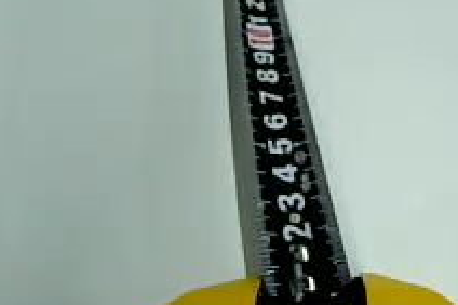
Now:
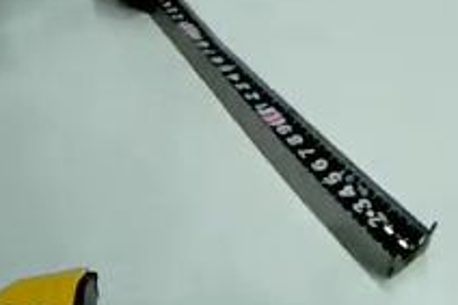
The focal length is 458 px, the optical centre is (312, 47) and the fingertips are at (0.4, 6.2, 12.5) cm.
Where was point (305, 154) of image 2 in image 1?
[267, 100]
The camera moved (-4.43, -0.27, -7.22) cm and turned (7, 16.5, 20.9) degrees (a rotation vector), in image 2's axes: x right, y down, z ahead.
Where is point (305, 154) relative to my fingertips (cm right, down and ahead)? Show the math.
Same point in image 1: (267, 100)
Lens distortion: small
Without the rotation = (267, 100) rotated by (-7, -16.5, -20.9) degrees = (162, 202)
Shift in x = 162 − 305 = -143 px
Pixels from centre = 162 − 312 = -150 px
Depth = (focal length × move right − pixels from centre × move ahead) ÷ shift = (458 × (-4.43) − (-150) × (-7.22)) ÷ (-143) = (-2028.94 − 1083) ÷ (-143) = -3111.94 ÷ (-143) = 21.8 cm
Right of the camera = (x − centre x) × depth ÷ focal length = (305 − 312) × 21.8 ÷ 458 = -0.3 cm
Down from the camera = (y − centre y) × depth ÷ focal length = (154 − 47) × 21.8 ÷ 458 = 5.1 cm
Offset = (right, down, depth) − fingertips = (-0.3, 5.1, 21.8) − (0.4, 6.2, 12.5) = (-0.7, -1.1, 9.3) cm
Between the fingers? no
